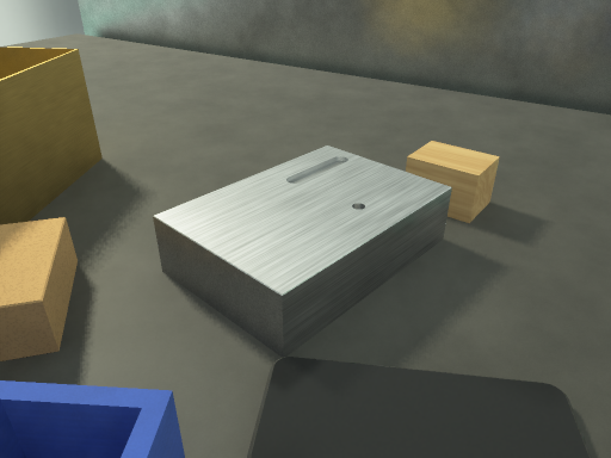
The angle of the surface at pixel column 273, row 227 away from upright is 90°.
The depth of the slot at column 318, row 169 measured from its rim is 4 mm.
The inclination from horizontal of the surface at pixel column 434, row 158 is 2°.
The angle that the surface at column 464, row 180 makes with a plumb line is 0°.
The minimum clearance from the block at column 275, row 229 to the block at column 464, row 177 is 29 mm.
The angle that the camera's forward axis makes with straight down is 59°.
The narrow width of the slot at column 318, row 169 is 13 mm.
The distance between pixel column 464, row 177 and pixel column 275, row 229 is 169 mm.
